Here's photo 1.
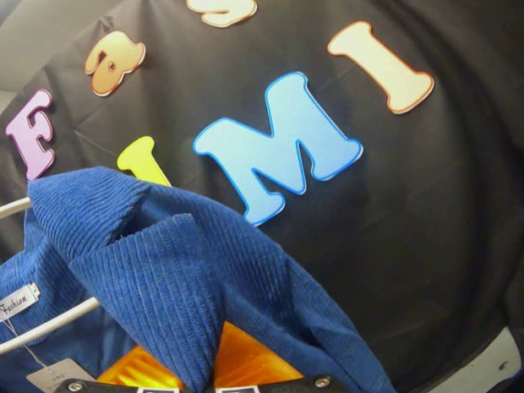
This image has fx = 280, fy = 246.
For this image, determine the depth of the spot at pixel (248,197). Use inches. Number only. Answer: 24.5
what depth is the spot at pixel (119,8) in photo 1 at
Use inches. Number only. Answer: 24.0
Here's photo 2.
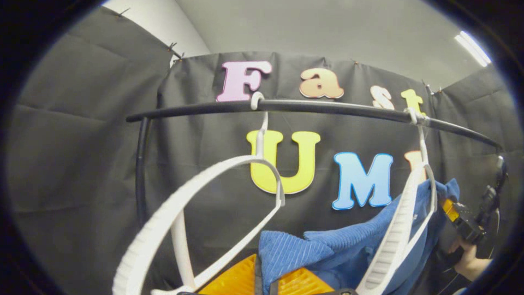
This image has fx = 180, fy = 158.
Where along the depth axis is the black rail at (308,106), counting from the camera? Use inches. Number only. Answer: 8.6
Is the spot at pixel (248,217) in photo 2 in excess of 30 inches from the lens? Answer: No.
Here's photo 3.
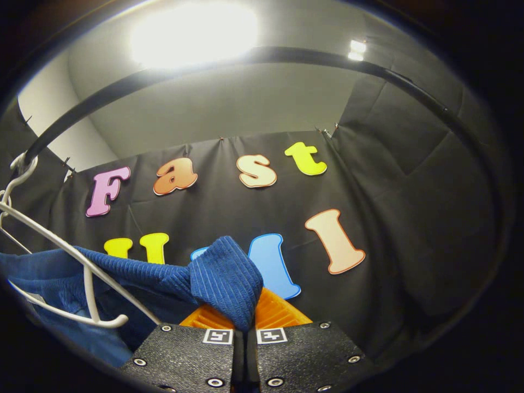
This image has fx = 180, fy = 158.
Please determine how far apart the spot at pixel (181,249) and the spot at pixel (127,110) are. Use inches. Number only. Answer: 71.5
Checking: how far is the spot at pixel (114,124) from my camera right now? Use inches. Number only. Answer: 51.2
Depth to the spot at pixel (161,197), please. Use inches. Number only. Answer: 26.1
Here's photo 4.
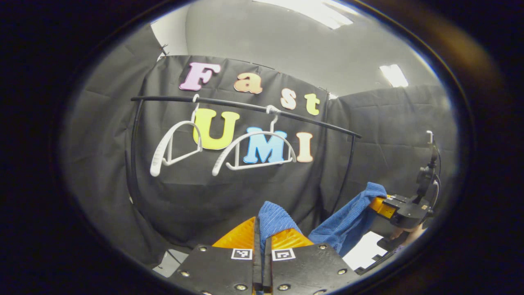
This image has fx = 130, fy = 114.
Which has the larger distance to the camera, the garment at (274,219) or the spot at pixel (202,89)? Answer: spot at pixel (202,89)
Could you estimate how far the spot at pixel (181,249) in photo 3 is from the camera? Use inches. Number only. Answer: 21.5
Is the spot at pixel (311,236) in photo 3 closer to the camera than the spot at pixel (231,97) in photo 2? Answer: Yes.
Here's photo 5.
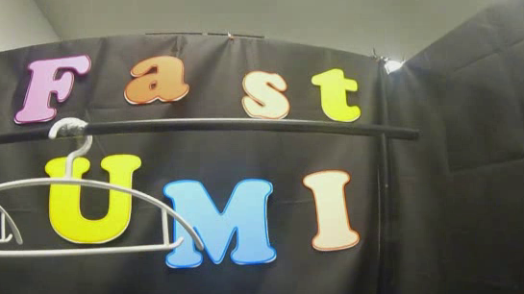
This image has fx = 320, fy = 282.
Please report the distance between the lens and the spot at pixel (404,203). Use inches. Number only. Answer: 38.8
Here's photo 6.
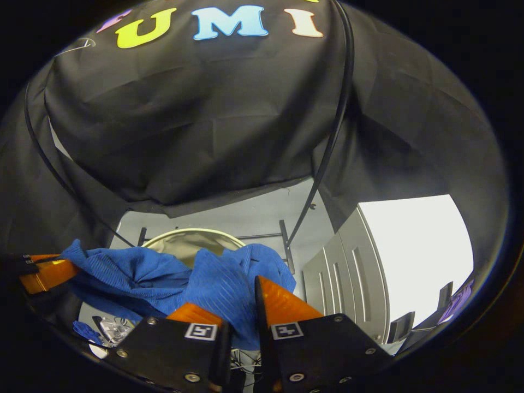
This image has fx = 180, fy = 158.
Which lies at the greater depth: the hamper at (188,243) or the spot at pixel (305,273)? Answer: spot at pixel (305,273)
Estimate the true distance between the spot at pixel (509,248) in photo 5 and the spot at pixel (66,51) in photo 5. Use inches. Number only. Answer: 61.8
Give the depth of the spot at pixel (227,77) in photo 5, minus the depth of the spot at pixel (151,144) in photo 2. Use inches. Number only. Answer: 12.8
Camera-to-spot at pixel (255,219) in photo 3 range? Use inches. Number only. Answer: 26.0
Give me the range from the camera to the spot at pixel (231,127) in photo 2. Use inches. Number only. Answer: 32.3
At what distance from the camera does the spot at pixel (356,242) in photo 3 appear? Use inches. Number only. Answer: 24.5
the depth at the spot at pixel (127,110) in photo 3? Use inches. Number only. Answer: 48.1
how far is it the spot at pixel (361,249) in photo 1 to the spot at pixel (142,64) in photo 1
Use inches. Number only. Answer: 31.2
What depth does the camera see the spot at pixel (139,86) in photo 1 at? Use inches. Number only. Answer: 24.9
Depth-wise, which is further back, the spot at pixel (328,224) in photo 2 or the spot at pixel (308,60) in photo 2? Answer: spot at pixel (308,60) in photo 2
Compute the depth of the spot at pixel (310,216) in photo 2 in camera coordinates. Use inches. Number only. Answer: 26.8
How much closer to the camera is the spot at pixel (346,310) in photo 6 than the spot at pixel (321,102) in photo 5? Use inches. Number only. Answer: 33.4
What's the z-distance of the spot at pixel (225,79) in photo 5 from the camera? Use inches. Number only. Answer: 43.1
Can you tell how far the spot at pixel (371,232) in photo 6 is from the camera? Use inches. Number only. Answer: 11.6
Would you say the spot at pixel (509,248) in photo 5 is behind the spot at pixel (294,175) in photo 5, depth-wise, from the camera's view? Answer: No.
